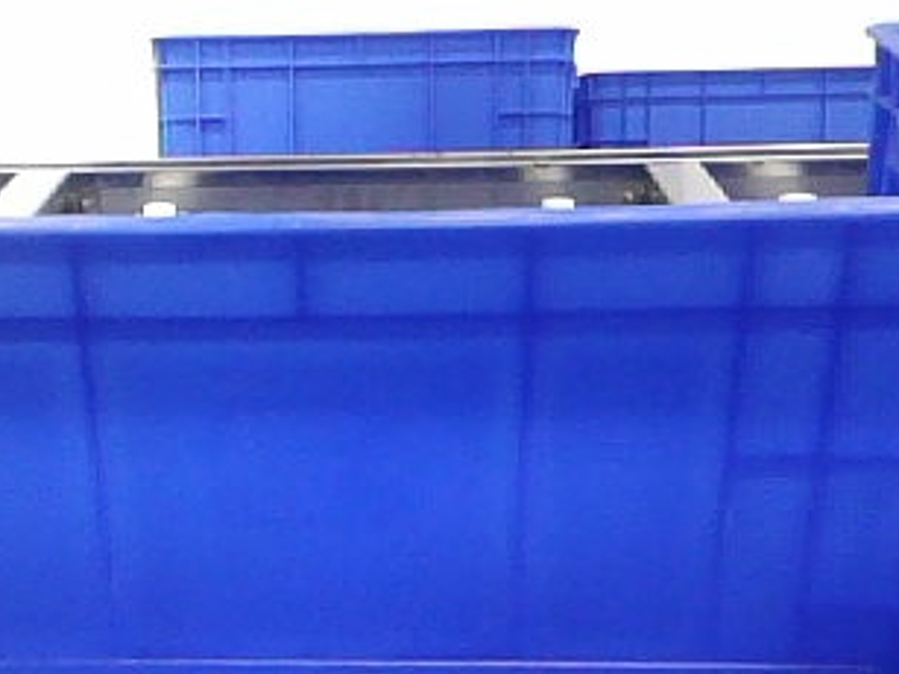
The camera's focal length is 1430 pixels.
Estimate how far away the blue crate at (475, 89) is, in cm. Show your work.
Physical size ≈ 38.6 cm
Edges: (160, 99), (573, 87)
Size in pixels = √((573 - 160)² + (99 - 87)²) = 413 px
Distance from the camera = focal length · physical size / size in pixels = 1430 · 38.6 / 413 = 133.7 cm
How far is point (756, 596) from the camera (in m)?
0.46
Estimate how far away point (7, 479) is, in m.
0.46
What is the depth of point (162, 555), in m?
0.47
